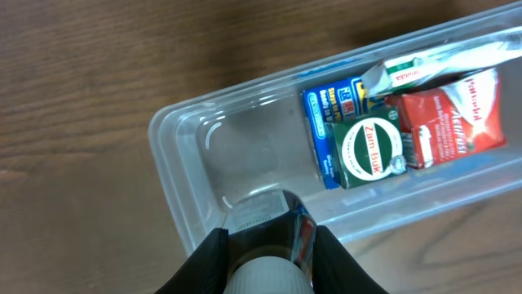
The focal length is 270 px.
<question>Would you say the red Panadol packet at 450,113 is wider than 20 centimetres?</question>
<answer>no</answer>
<question>what depth is the red Panadol packet at 450,113 at</question>
<answer>It's about 22.3 centimetres away.</answer>
